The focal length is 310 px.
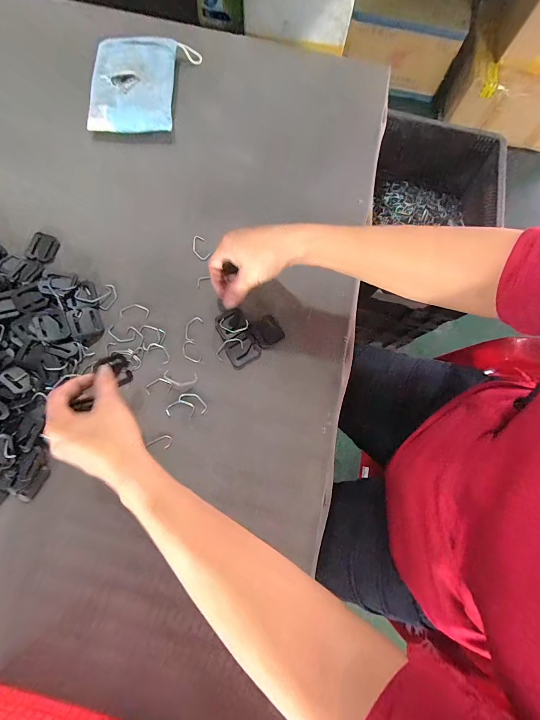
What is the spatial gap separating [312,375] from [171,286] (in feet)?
0.716

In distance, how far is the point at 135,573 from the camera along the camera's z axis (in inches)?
13.18

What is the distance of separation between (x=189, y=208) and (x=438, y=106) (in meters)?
1.576

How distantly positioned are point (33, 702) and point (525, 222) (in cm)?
223.8

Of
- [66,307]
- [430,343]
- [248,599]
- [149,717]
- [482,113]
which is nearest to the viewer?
[248,599]

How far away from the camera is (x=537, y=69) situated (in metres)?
1.156

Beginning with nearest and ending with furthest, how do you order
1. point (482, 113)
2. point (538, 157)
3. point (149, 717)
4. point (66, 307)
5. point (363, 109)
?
point (149, 717) < point (66, 307) < point (363, 109) < point (482, 113) < point (538, 157)

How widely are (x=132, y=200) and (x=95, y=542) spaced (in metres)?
0.445

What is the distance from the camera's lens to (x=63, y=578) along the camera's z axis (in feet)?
1.076

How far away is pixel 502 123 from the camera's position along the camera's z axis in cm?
128.1

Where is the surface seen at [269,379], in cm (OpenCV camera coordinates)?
(-0.1, 2.4, 38.6)

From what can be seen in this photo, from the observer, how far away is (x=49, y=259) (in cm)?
40.8

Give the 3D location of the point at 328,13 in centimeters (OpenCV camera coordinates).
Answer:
(20.4, -121.2, 109.4)

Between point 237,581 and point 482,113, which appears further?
point 482,113

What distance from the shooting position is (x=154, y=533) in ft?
0.779

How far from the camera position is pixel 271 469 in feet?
1.177

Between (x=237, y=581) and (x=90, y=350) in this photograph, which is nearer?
(x=237, y=581)

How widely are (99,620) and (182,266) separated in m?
0.407

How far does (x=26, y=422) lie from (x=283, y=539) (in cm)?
31.7

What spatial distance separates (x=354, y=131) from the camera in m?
0.558

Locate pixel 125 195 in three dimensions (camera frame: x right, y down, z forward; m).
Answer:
(-0.209, -0.239, 0.453)

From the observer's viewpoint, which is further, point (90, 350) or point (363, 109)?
point (363, 109)

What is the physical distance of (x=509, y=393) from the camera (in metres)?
0.381
